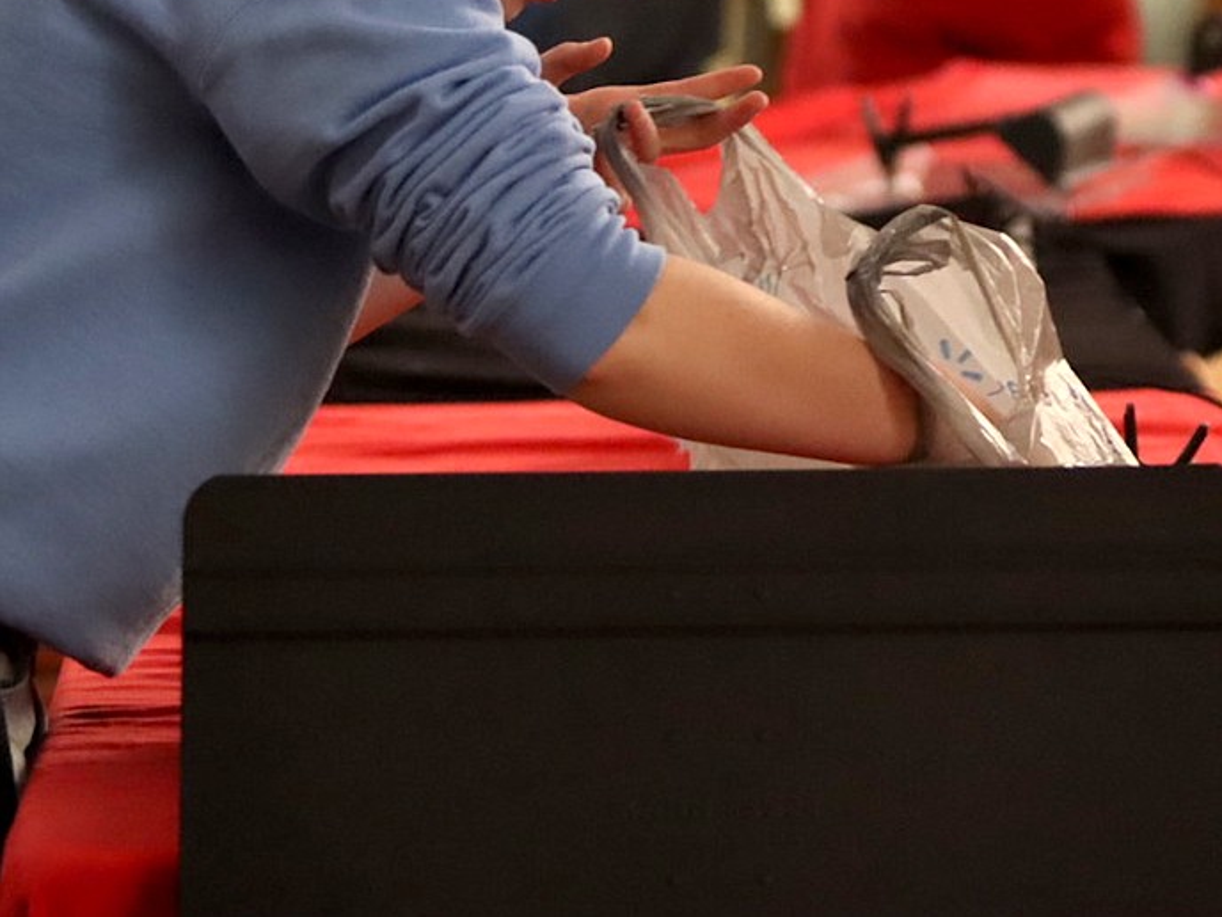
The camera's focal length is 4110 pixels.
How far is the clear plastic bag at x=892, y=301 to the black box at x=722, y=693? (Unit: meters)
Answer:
0.22
